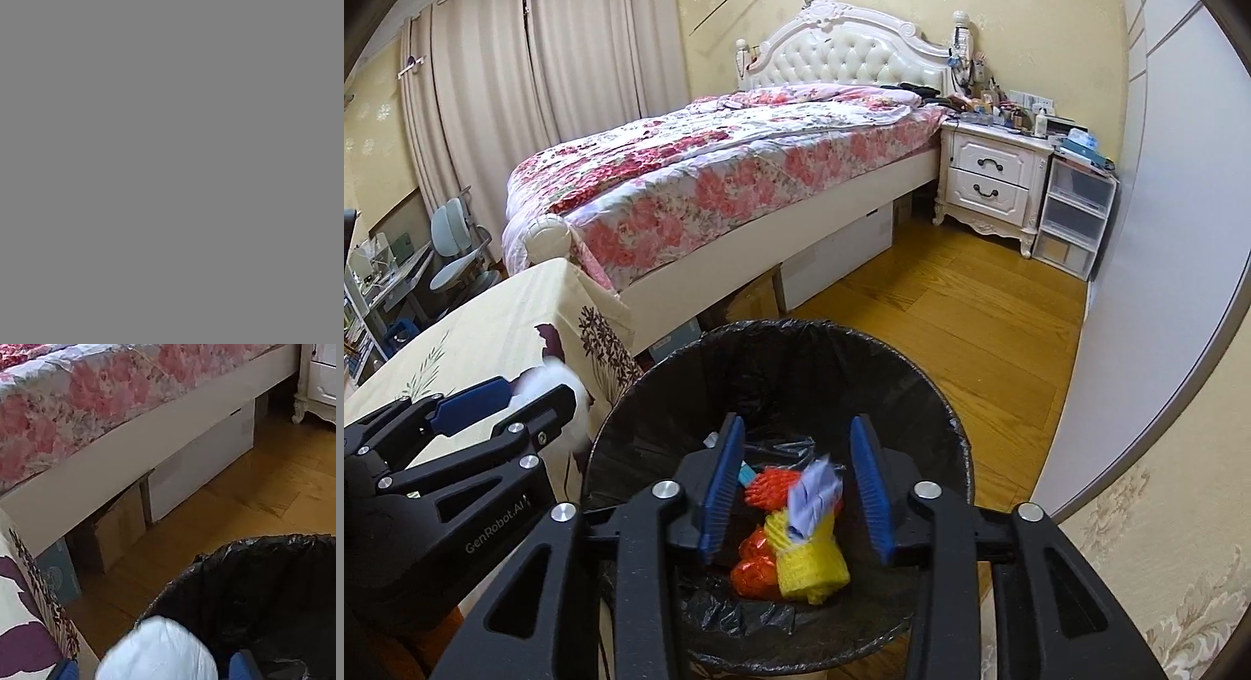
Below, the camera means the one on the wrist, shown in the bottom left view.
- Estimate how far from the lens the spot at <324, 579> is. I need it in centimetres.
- about 30.4 centimetres
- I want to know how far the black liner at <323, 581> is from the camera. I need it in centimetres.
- about 30.5 centimetres
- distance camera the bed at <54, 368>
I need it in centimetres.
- about 65.5 centimetres
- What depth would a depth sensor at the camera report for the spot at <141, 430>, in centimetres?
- about 92.6 centimetres
